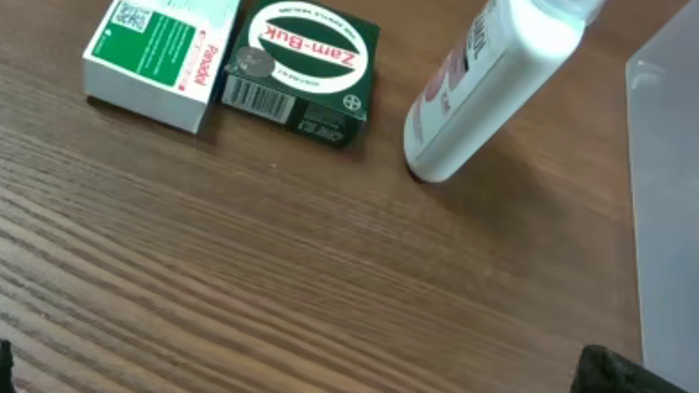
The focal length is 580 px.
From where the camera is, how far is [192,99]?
0.224 meters

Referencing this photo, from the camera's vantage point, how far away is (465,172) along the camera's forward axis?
29.3 cm

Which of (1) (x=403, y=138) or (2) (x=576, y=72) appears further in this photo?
(2) (x=576, y=72)

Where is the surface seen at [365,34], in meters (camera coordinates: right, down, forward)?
(0.007, -0.077, 0.275)

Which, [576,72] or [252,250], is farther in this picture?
[576,72]

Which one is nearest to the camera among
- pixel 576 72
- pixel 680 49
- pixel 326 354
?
pixel 326 354

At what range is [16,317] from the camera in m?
0.184

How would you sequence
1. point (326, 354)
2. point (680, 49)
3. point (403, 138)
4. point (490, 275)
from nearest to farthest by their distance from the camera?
point (326, 354)
point (490, 275)
point (403, 138)
point (680, 49)

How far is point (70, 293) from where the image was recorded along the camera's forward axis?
0.638ft

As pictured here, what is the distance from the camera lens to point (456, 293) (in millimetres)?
255

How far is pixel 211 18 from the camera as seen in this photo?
0.244 m

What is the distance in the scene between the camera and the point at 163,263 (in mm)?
212

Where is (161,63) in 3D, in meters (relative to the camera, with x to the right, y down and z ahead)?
(-0.075, -0.053, 0.224)

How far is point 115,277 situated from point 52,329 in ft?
0.088

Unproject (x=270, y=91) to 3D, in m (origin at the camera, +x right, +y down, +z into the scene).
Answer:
(-0.034, -0.045, 0.244)

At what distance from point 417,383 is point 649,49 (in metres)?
0.259

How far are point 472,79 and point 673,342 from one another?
14.6 cm

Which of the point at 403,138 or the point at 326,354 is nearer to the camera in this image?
the point at 326,354

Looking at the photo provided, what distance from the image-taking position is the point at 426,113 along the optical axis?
257 millimetres

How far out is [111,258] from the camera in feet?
0.674

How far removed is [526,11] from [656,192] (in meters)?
0.156

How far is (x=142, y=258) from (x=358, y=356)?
8.9 centimetres

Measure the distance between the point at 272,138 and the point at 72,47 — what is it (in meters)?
0.097
